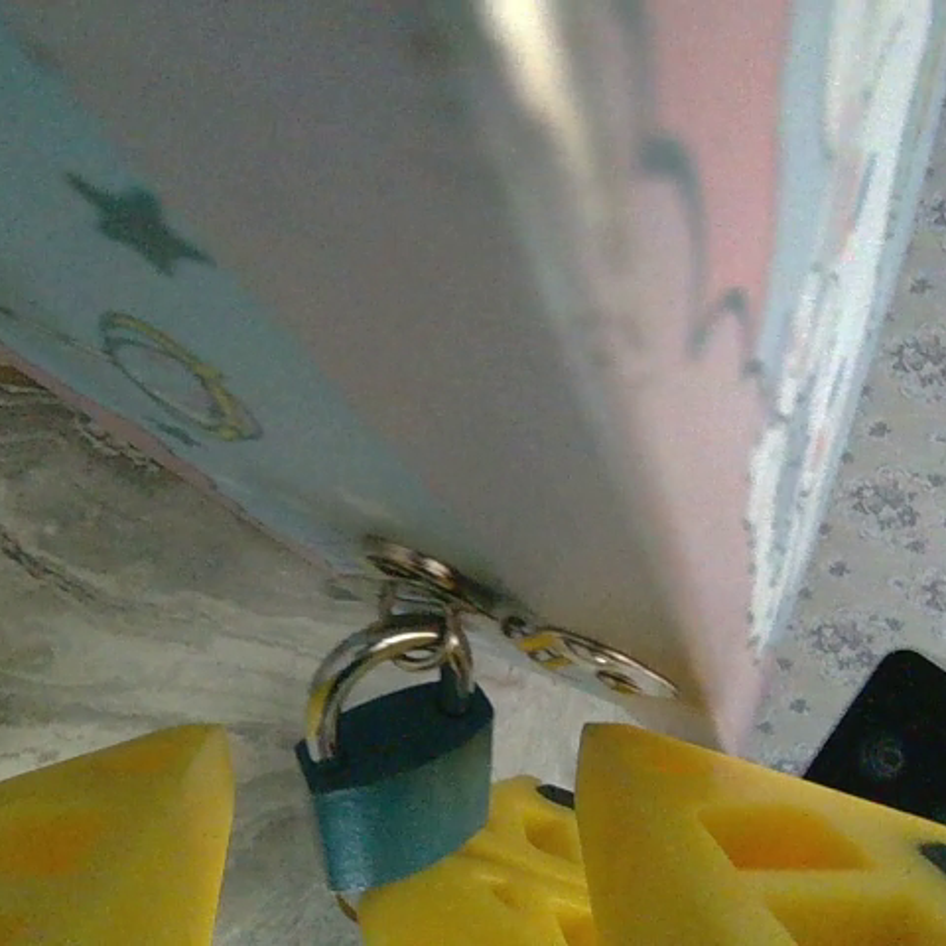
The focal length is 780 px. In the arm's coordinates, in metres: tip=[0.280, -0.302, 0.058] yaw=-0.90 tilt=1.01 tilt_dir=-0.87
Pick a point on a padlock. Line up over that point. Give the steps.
Padlock: at (393, 765)
Where the gripper would land: (358, 744)
Gap right in the image ~ 0.003 m
Gap up in the image ~ -0.003 m
Image right, in the arm's axes = (cos(yaw), sin(yaw)) = (cos(-0.90), sin(-0.90)) = (0.622, -0.783)
Image up, in the arm's axes = (-sin(yaw), cos(yaw)) = (0.783, 0.622)
Move = gap right * image right + gap up * image up = 0.003 * (0.622, -0.783) + (-0.003) * (0.783, 0.622) = (0.000, -0.004) m
Goal = tip + move = (0.280, -0.302) + (0.000, -0.004) = (0.280, -0.306) m
Length of the move = sqrt(0.000**2 + (-0.004)**2) = 0.004 m
Lined up already (within 0.02 m)? 0.004 < 0.02, so yes
